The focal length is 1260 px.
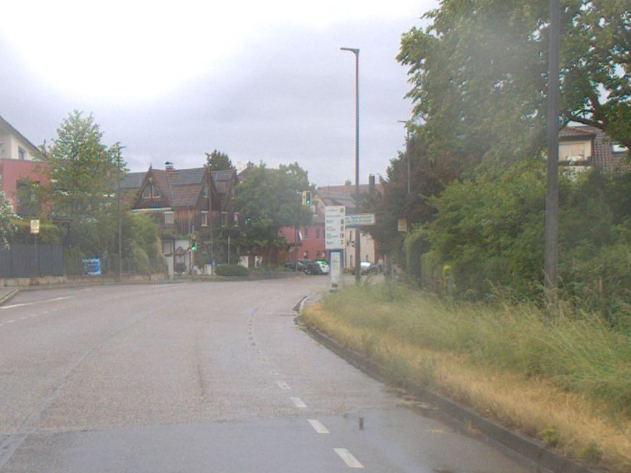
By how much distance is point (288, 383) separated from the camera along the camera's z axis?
644 inches

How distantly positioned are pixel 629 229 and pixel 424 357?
9760mm

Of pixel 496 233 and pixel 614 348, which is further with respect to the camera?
pixel 496 233

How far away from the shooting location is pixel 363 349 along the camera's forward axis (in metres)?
20.5

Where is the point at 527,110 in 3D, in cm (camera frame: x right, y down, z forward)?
(418, -238, 2574)

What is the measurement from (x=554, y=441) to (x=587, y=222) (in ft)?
59.3

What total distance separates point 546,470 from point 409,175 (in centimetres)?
5573

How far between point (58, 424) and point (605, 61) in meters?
18.6

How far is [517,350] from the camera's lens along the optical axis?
14.9 m

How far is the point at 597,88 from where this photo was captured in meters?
26.9

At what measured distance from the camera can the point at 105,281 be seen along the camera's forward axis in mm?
77765

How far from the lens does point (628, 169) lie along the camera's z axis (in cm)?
2979

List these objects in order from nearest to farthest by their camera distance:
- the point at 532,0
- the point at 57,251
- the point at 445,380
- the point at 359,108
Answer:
1. the point at 445,380
2. the point at 532,0
3. the point at 359,108
4. the point at 57,251

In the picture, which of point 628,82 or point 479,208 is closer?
point 628,82

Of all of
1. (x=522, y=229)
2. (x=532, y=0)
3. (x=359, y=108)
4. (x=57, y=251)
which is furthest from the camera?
(x=57, y=251)

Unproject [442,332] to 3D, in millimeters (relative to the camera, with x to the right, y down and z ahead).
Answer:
(1872, 1373, 19068)

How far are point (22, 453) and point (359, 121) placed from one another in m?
32.7

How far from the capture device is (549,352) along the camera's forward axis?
13.4m

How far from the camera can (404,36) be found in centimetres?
2753

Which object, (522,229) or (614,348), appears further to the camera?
(522,229)

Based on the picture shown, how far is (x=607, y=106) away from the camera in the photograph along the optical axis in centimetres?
2754

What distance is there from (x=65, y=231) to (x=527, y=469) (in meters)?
62.9

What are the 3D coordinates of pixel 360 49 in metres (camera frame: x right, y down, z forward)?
(1.46, -5.87, 41.97)
